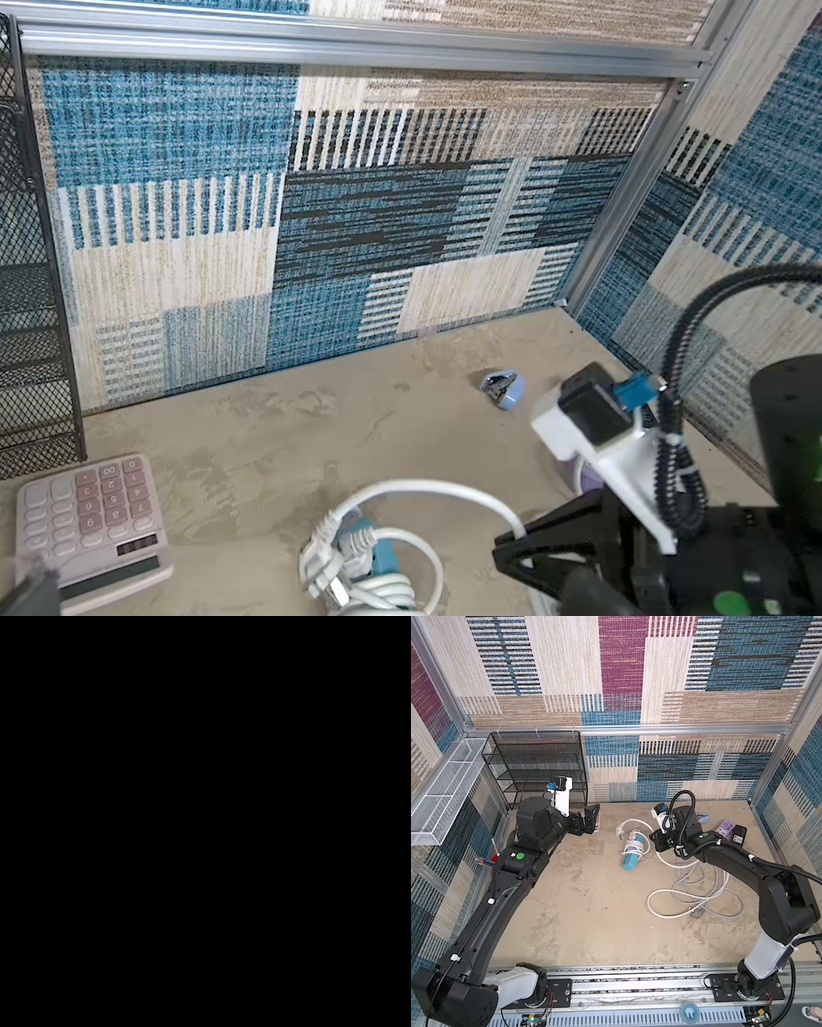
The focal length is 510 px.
Between the point at [735, 27] and the point at [11, 527], the greater distance from the camera belongs to the point at [735, 27].
The estimated distance from the point at [179, 494] to the point at [765, 360] is 29.3 inches.
The additional distance from the camera to the point at [733, 346], beyond the point at [179, 494], is 12.5 inches.
The point at [329, 600] is at a depth of 16.7 inches.
From where the picture was taken, the point at [765, 360] is about 30.0 inches away.
The distance from the camera to the point at [642, 45] is 25.7 inches.
